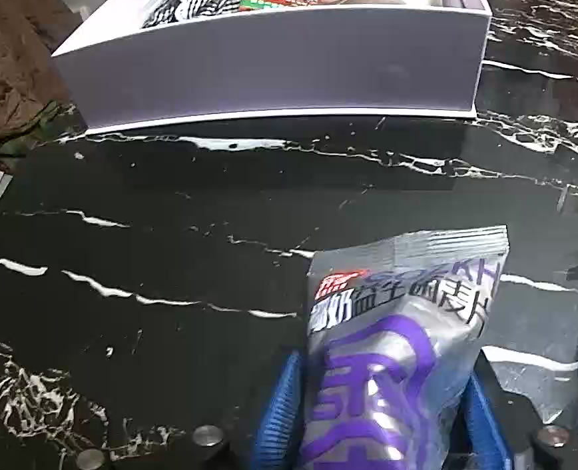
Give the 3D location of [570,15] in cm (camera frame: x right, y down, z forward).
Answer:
(22.3, -19.3, 24.7)

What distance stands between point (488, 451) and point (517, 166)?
0.435 feet

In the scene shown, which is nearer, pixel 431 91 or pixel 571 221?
pixel 571 221

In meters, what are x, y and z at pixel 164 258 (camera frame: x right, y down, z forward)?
(-0.051, 0.009, 0.163)

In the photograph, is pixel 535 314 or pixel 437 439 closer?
pixel 437 439

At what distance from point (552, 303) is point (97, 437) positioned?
0.172m

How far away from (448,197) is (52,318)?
177mm

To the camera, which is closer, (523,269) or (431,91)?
(523,269)

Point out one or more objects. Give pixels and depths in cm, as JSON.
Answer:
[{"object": "silver-and-purple snack packet", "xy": [398, 373], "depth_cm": 8.0}]

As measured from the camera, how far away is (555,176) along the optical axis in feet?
0.503

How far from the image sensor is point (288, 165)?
18.0 cm

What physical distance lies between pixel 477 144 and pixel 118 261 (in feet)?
0.553

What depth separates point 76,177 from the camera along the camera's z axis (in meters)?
0.206

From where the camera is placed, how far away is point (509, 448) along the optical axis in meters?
0.065

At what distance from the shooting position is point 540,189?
0.151 m

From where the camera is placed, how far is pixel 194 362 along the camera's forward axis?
135mm

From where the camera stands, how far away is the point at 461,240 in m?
0.117

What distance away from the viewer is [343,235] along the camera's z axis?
0.154 meters
